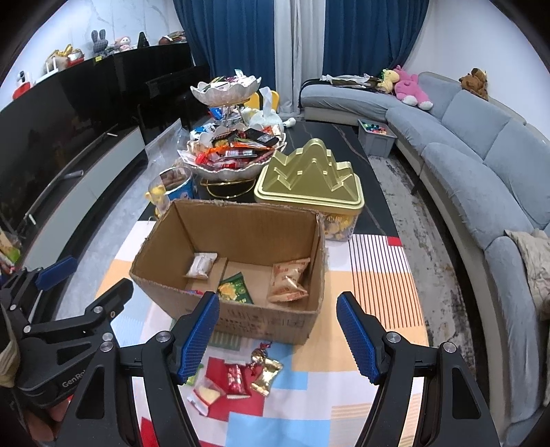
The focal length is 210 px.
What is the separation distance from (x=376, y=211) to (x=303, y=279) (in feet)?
1.00

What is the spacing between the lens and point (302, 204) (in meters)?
0.38

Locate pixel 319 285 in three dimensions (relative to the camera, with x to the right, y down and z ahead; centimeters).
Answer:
(4.4, 5.2, 21.6)

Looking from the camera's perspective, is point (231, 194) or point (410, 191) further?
point (410, 191)

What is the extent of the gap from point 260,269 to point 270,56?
2.49 meters

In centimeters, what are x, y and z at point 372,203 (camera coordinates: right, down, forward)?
(25.6, -9.0, 52.9)

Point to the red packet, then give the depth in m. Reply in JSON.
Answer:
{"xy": [235, 377], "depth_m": 0.258}

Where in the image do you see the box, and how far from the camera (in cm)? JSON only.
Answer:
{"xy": [260, 319], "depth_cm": 21.8}

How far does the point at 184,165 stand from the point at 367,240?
454 millimetres

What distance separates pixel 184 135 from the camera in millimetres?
582

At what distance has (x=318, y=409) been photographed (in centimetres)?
23.7

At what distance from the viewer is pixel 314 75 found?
193.4 centimetres

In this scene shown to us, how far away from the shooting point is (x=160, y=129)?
169.6 cm

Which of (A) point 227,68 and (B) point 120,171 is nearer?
(B) point 120,171

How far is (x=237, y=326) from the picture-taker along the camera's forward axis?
0.26 m

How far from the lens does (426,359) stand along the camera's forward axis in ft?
0.21

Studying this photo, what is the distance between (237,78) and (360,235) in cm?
57.6

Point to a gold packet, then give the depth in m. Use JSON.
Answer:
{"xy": [266, 373], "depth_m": 0.273}

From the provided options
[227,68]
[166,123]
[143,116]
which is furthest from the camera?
[227,68]

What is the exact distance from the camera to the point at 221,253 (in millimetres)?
392

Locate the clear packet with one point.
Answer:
(206, 394)
